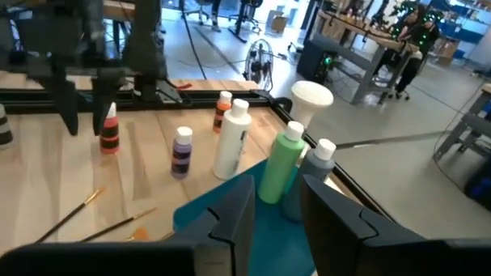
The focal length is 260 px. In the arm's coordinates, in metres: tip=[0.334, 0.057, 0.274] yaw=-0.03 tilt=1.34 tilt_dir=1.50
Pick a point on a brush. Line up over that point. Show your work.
Brush: at (101, 189)
Going straight down, the gripper lands: below the image
Gap right in the image ≈ -0.222 m
Gap up in the image ≈ 0.230 m
Image right, in the arm's axes = (cos(yaw), sin(yaw)) = (cos(-0.03), sin(-0.03)) = (1.000, -0.030)
Image up, in the arm's axes = (-sin(yaw), cos(yaw)) = (0.030, 1.000)
Move = gap right × image right + gap up × image up = -0.222 × (1.000, -0.030) + 0.230 × (0.030, 1.000) = (-0.215, 0.237) m
Target = tip + move = (0.334, 0.057) + (-0.215, 0.237) = (0.119, 0.294) m
Distance to move = √((-0.215)² + 0.237²) = 0.320 m
Lined up already (within 0.02 m)? 0.320 ≥ 0.02, so no
